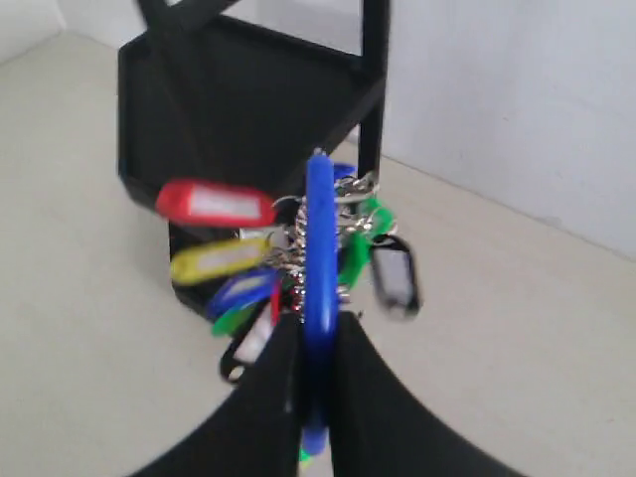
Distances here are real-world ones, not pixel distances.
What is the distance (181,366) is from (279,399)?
394mm

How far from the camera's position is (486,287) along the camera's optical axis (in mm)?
487

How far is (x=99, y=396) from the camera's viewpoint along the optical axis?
42.4 cm

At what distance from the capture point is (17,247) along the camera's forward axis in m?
0.534

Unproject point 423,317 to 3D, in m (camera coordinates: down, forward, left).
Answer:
(0.095, 0.468, -0.102)

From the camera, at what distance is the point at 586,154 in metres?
0.463

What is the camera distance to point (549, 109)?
1.484ft

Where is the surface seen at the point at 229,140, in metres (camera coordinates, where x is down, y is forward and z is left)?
(-0.058, 0.366, 0.065)

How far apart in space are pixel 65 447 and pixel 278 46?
1.255 feet

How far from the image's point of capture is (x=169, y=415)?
412 mm

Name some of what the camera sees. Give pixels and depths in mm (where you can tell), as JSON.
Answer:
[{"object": "tags", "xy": [216, 205]}, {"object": "rack", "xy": [248, 110], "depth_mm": 388}]

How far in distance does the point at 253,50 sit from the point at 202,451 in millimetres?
422

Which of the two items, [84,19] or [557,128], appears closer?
[557,128]

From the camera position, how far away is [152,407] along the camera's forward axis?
41.7 centimetres

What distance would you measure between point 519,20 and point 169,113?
0.296 metres

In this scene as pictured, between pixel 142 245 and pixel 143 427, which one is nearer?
pixel 143 427

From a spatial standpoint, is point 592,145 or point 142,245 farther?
point 142,245

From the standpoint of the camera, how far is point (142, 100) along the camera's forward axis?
392 mm
